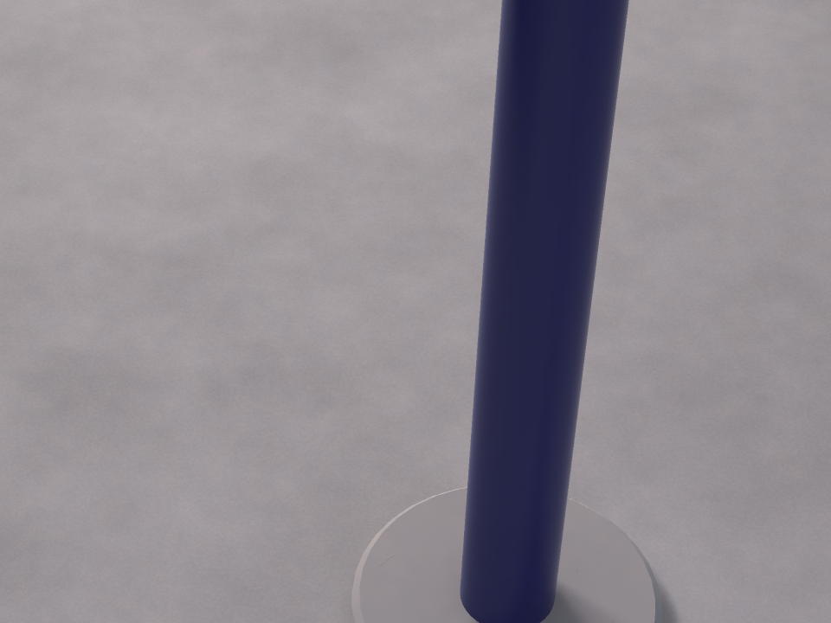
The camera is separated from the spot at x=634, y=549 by 511 millimetres.
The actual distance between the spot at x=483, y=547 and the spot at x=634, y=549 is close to 59 millimetres.
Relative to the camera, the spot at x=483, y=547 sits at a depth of 471 millimetres.
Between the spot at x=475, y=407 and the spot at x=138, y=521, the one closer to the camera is the spot at x=475, y=407.
